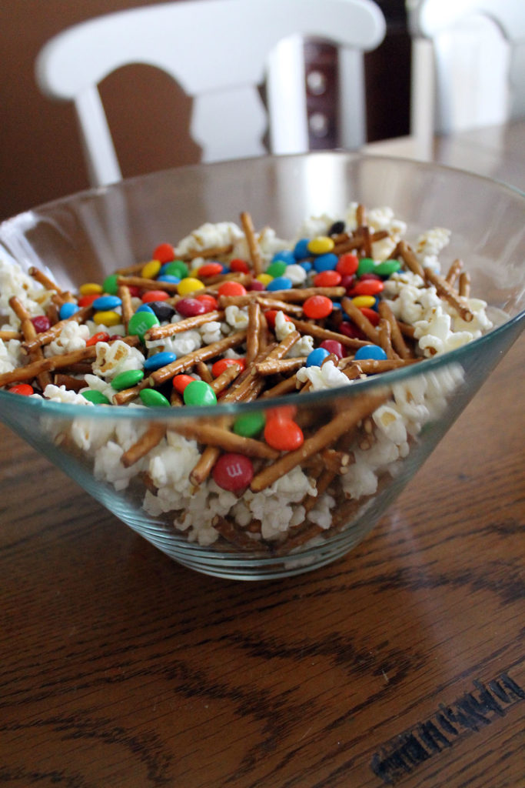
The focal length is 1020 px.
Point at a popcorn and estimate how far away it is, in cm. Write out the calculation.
Position in the image: (116, 359)
Edge pixels: (93, 364), (142, 355)
Size in pixels = √((142 - 93)² + (364 - 355)²) = 50 px
Physical size ≈ 2.4 cm
Distance = focal length × physical size / size in pixels = 1020 × 2.4 / 50 = 49.0 cm
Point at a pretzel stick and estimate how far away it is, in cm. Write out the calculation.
Position in the image: (317, 439)
Edge pixels: (251, 489), (383, 394)
Size in pixels = √((383 - 251)² + (489 - 394)²) = 163 px
Physical size ≈ 6.1 cm
Distance = focal length × physical size / size in pixels = 1020 × 6.1 / 163 = 38.2 cm
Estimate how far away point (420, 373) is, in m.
0.370
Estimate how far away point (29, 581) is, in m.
0.482
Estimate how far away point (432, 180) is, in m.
0.615
